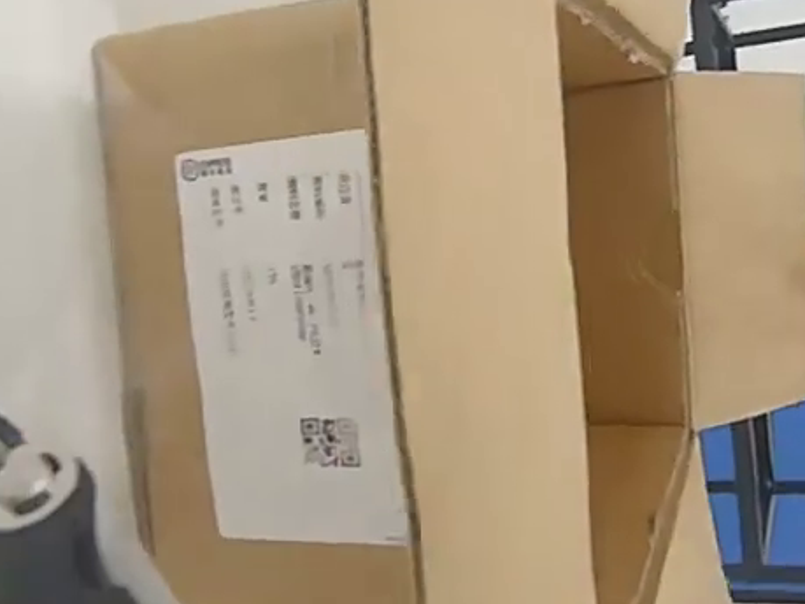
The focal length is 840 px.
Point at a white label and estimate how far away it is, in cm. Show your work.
Location: (276, 222)
Edges: (269, 143), (310, 541)
Apparent span = √((310 - 269)² + (541 - 143)²) = 400 px
True span ≈ 12.3 cm
Distance = focal length · true span / apparent span = 840 · 12.3 / 400 = 25.8 cm
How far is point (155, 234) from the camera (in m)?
0.266
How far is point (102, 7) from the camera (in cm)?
28.1
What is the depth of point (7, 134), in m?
0.241
